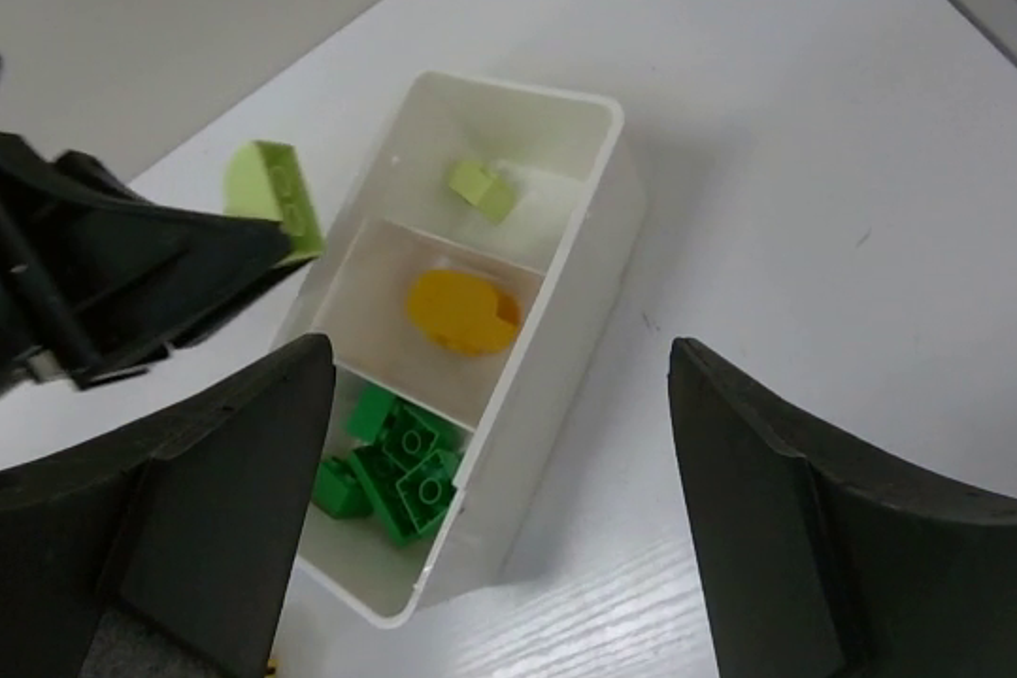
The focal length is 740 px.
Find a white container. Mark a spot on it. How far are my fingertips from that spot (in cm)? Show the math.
Where the fingertips would meet: pixel (496, 356), depth ≈ 14.9 cm
White container: pixel (574, 267), depth ≈ 36.1 cm
Ahead = object depth - fingertip depth = 36.1 - 14.9 = 21.2 cm
Right of the fingertips ≈ 2.9 cm
Down from the fingertips ≈ -1.6 cm
Distance = √(ahead² + right² + down²) = √(21.2² + 2.9² + (-1.6)²) = 21.5 cm
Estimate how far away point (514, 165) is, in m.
0.491
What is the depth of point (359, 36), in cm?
60.5
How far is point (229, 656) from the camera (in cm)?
10.2
